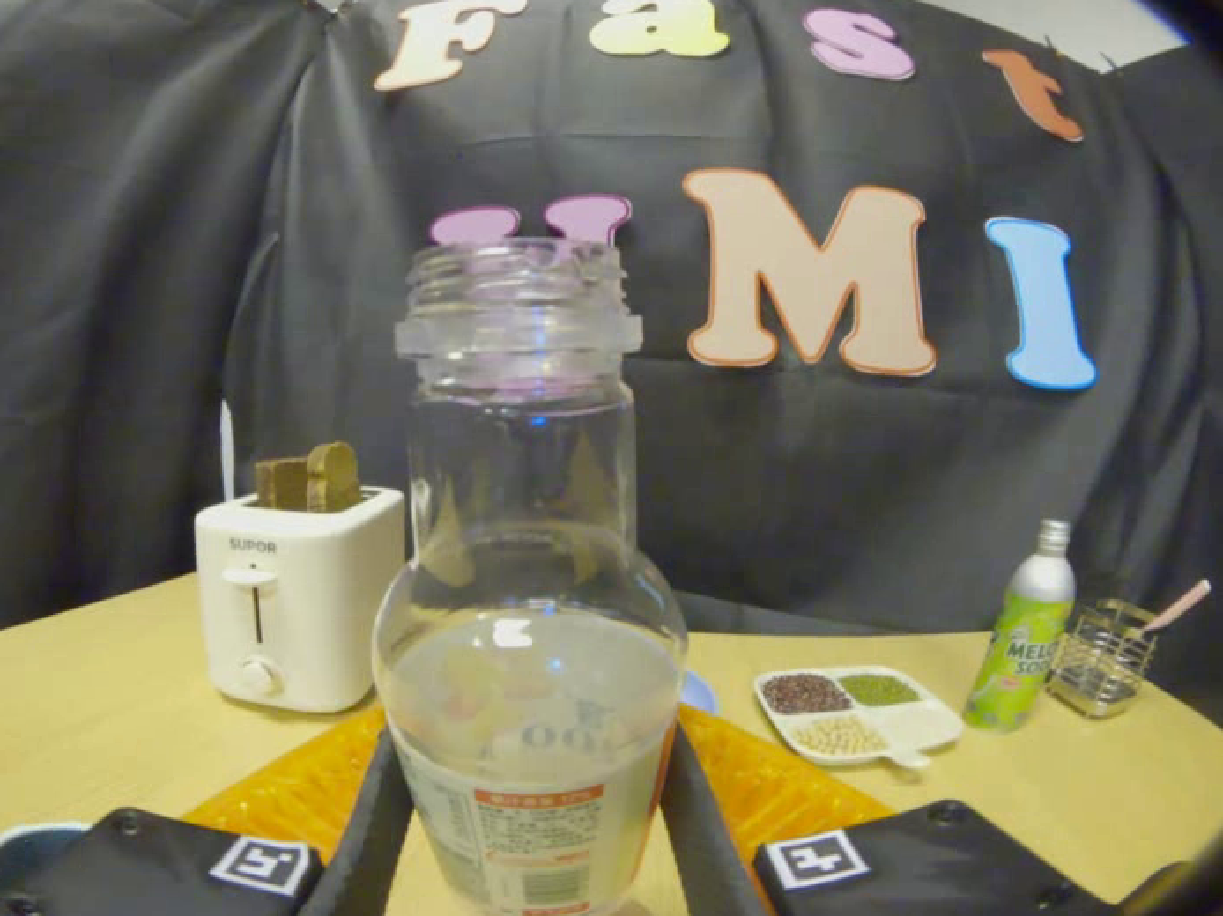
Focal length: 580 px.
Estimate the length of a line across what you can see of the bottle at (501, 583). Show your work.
Real span ≈ 5.3 cm
Edges: (398, 576), (673, 597)
Span in the image = √((673 - 398)² + (597 - 576)²) = 276 px
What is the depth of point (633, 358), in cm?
76.6
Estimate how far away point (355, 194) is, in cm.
87.5
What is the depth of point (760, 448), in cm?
72.6
